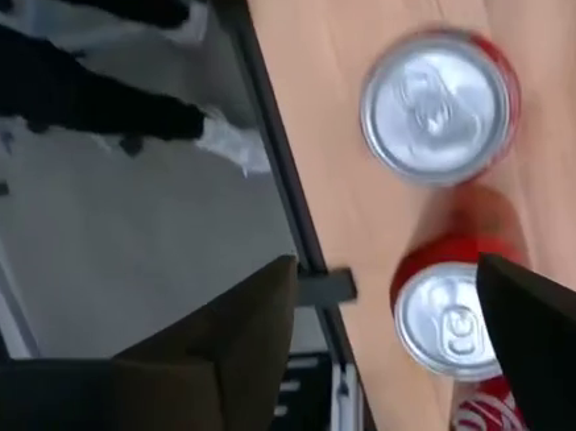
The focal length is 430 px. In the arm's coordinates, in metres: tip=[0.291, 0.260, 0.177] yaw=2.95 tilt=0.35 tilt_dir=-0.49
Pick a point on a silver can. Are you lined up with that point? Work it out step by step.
Silver can: pixel (440, 327)
Spot straight below the gripper: (458, 156)
Error right in the image ~ 0.008 m, ignoring height (the point only appears left of the landing spot because of the viewpoint)
Error up in the image ~ -0.052 m
Image right, in the arm's axes = (cos(yaw), sin(yaw)) = (cos(2.95), sin(2.95)) = (-0.982, 0.190)
Image up, in the arm's axes = (-sin(yaw), cos(yaw)) = (-0.190, -0.982)
Move = error right * image right + error up * image up = 0.008 * (-0.982, 0.190) + (-0.052) * (-0.190, -0.982) = (0.002, 0.053) m
Goal = tip + move = (0.291, 0.260) + (0.002, 0.053) = (0.293, 0.313) m
Length of the move = sqrt(0.002**2 + 0.053**2) = 0.053 m
Lined up (within 0.02 m)? 0.053 >= 0.02, so no
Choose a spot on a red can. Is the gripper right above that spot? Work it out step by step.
Red can: pixel (488, 411)
Spot straight below the gripper: (458, 156)
Error right in the image ~ 0.031 m
Error up in the image ~ -0.095 m
Image right, in the arm's axes = (cos(yaw), sin(yaw)) = (cos(2.95), sin(2.95)) = (-0.982, 0.190)
Image up, in the arm's axes = (-sin(yaw), cos(yaw)) = (-0.190, -0.982)
Move = error right * image right + error up * image up = 0.031 * (-0.982, 0.190) + (-0.095) * (-0.190, -0.982) = (-0.012, 0.099) m
Goal = tip + move = (0.291, 0.260) + (-0.012, 0.099) = (0.279, 0.359) m
Length of the move = sqrt((-0.012)**2 + 0.099**2) = 0.100 m
Lined up (within 0.02 m)? 0.100 >= 0.02, so no
